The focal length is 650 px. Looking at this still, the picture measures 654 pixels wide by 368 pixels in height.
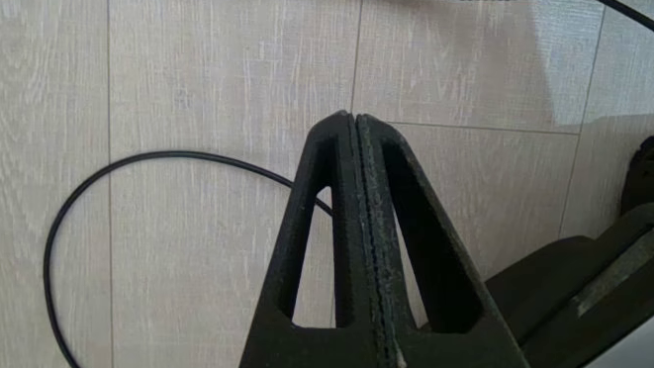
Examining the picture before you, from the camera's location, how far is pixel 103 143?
0.54 meters

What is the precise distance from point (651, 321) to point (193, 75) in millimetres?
368

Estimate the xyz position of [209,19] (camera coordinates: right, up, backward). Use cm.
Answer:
(-9.5, 13.2, -50.7)

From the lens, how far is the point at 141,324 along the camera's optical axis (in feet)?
1.96

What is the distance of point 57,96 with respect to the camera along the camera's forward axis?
1.723ft

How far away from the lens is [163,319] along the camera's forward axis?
0.60 meters

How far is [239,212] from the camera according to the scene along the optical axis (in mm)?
567

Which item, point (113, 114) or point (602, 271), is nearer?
point (602, 271)

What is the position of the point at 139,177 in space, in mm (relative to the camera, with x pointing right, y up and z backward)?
(-164, 6, -553)

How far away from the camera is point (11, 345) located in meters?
0.60

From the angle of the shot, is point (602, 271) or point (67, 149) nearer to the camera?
point (602, 271)

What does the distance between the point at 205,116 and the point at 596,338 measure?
334mm

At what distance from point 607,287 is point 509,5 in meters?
0.24

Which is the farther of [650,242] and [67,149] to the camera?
[67,149]

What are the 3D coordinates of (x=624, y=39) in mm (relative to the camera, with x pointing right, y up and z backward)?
(239, 117, -525)

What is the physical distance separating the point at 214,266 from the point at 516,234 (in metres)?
0.27

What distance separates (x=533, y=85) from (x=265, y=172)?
23.4 cm

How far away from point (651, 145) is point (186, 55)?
1.277 feet

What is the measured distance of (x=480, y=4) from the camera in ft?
1.68

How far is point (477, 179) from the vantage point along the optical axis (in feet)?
1.85

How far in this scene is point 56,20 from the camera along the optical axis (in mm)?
503
